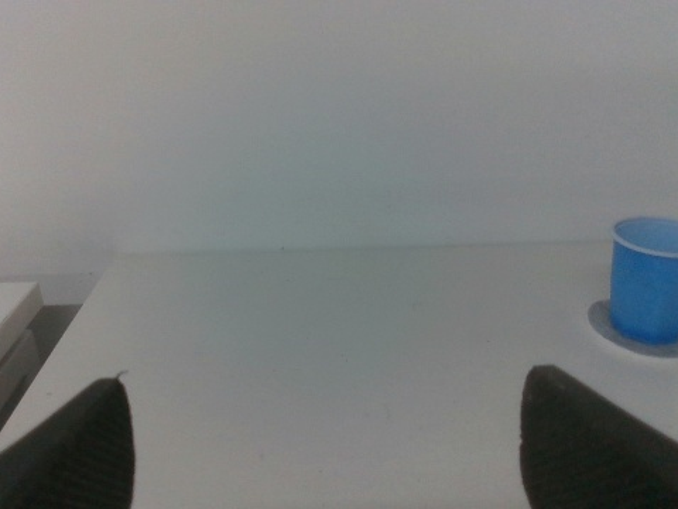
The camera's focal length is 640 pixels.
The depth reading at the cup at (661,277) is 17.7 inches.
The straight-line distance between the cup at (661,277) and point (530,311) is 4.2 inches.
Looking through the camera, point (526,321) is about 20.2 inches away.
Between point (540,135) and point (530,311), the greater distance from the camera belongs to point (540,135).
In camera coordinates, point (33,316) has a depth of 23.0 inches.
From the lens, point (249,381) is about 17.5 inches away.
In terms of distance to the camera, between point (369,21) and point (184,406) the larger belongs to point (369,21).
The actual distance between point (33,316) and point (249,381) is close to 10.3 inches.
